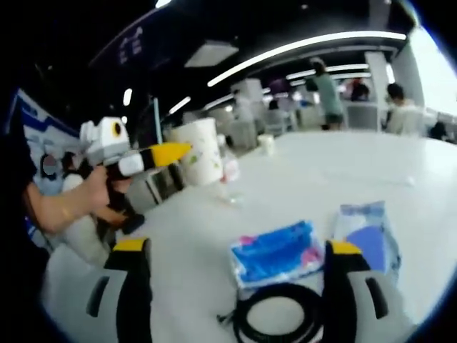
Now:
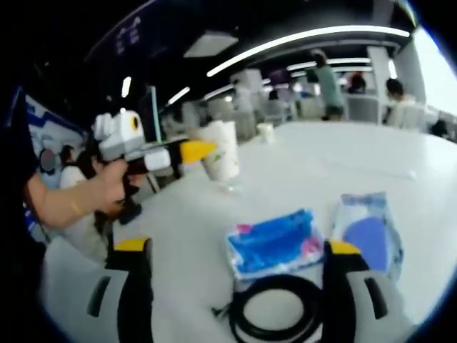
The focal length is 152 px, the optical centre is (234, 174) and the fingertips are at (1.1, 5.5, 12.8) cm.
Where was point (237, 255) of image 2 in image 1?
[240, 265]
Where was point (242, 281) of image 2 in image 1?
[245, 289]
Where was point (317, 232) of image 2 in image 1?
[317, 243]
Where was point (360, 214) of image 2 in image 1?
[359, 223]
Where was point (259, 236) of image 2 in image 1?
[261, 248]
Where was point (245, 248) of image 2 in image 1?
[248, 258]
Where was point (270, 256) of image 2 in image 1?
[273, 266]
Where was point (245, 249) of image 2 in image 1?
[247, 260]
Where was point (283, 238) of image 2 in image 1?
[284, 249]
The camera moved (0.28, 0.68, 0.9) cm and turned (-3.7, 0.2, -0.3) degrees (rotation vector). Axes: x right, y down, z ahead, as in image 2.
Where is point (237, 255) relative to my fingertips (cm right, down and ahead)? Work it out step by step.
Same point in image 1: (240, 265)
Lens distortion: too large to triangulate
Depth ~ 18.8 cm
Right of the camera ~ 0.4 cm
Down from the camera ~ 11.1 cm
From the fingertips = (right, down, depth) - fingertips = (0.4, 11.1, 18.8) - (1.1, 5.5, 12.8) = (-0.7, 5.6, 6.0) cm
Would the fingertips close on that exact spot? no
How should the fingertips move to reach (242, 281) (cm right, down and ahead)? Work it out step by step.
Same point in image 1: (245, 289)
Lens distortion: too large to triangulate
Depth ~ 16.2 cm
Right of the camera ~ 1.0 cm
Down from the camera ~ 13.8 cm
From the fingertips = (right, down, depth) - fingertips = (1.0, 13.8, 16.2) - (1.1, 5.5, 12.8) = (-0.1, 8.3, 3.4) cm
Would the fingertips close on that exact spot? no
